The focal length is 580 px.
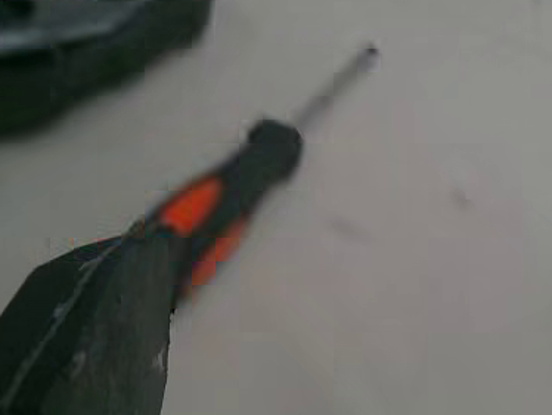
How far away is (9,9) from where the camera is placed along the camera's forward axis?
0.24 metres

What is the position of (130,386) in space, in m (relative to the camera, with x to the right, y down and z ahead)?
(-0.018, 0.023, 0.075)

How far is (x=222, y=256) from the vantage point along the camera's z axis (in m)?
0.19

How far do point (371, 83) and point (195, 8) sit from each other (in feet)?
0.29

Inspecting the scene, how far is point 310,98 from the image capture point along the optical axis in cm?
26.2

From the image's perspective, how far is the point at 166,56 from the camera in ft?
0.90

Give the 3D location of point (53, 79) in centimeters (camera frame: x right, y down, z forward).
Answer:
(-8.0, -4.7, 21.8)

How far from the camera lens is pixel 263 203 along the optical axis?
0.711 ft

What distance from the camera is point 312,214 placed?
0.21 metres

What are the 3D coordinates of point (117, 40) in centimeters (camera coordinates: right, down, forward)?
(-6.2, -6.6, 23.6)

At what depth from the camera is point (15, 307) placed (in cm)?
6.7

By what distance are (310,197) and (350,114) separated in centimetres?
5.6

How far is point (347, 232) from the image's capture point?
21.0cm

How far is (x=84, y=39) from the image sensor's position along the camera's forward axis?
239 millimetres
